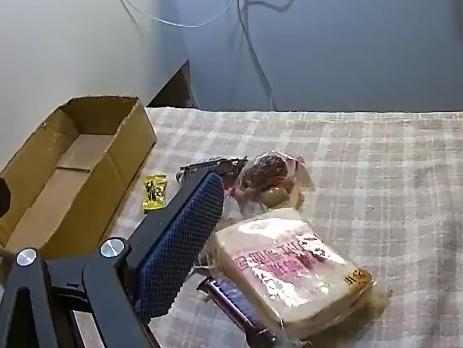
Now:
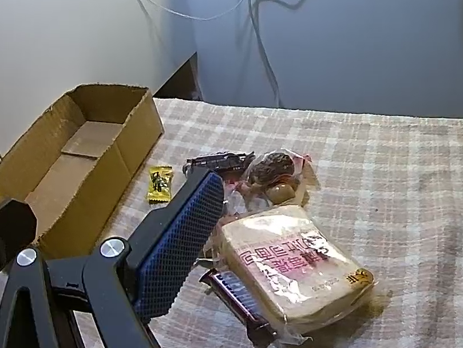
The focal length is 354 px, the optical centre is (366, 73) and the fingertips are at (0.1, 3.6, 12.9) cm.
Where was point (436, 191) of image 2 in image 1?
[433, 186]
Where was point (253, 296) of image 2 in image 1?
[250, 301]
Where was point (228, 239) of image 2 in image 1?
[221, 245]
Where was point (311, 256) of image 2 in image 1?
[307, 258]
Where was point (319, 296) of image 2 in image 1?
[316, 299]
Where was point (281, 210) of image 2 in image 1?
[275, 213]
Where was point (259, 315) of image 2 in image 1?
[257, 321]
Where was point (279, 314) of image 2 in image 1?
[275, 319]
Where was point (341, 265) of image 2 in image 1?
[338, 267]
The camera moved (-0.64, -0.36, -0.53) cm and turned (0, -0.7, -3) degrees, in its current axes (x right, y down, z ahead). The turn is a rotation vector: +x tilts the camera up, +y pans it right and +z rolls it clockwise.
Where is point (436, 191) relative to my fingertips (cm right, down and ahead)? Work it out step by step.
In image 1: (433, 186)
Lens distortion: small
Without the rotation = (433, 186) rotated by (0, 0.7, 3) degrees = (431, 190)
Disparity in x = 431 - 436 = -5 px, too small to triangulate
Depth by eye ≈ 33.8 cm
Right of the camera ≈ 7.0 cm
Down from the camera ≈ 11.8 cm
Offset = (right, down, depth) - fingertips = (7.0, 11.8, 33.8) - (0.1, 3.6, 12.9) = (6.9, 8.2, 20.9) cm
Would closing now pinch that exact spot? no
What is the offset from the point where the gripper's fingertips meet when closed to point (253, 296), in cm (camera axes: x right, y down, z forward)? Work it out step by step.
In image 1: (250, 301)
Lens distortion: too large to triangulate
Depth by eye ≈ 21.5 cm
Right of the camera ≈ -8.4 cm
Down from the camera ≈ 16.5 cm
Offset = (right, down, depth) - fingertips = (-8.4, 16.5, 21.5) - (0.1, 3.6, 12.9) = (-8.5, 12.9, 8.6) cm
Would closing now pinch that exact spot? no
